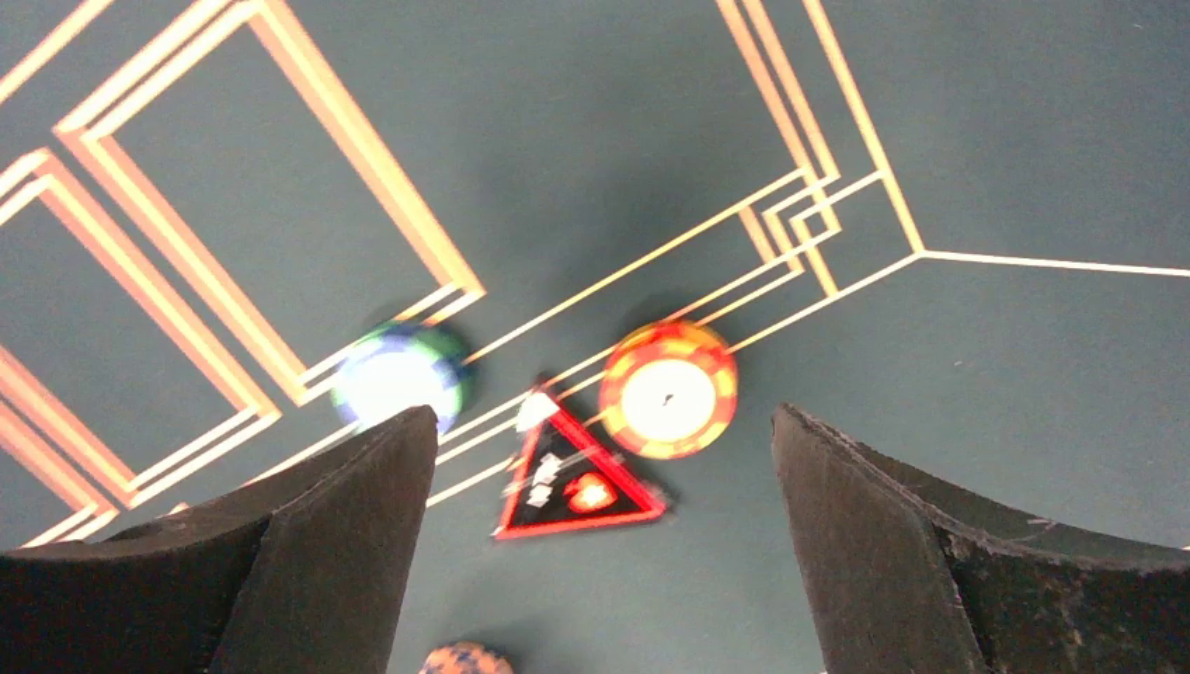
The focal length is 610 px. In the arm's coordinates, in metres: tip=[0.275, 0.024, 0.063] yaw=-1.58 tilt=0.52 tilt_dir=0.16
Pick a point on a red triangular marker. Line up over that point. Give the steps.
Red triangular marker: at (571, 492)
Going straight down, the gripper lands at: (612, 392)
Gap right in the picture ≈ -0.015 m
Gap up in the picture ≈ -0.043 m
Picture right, in the arm's axes = (cos(yaw), sin(yaw)) = (cos(-1.58), sin(-1.58)) = (-0.009, -1.000)
Picture up, in the arm's axes = (-sin(yaw), cos(yaw)) = (1.000, -0.009)
Move = gap right × picture right + gap up × picture up = -0.015 × (-0.009, -1.000) + (-0.043) × (1.000, -0.009) = (-0.043, 0.015) m
Goal = tip + move = (0.275, 0.024) + (-0.043, 0.015) = (0.232, 0.039) m
Length of the move = √((-0.043)² + 0.015²) = 0.046 m
Lined up before moving (within 0.02 m)? 0.046 ≥ 0.02, so no
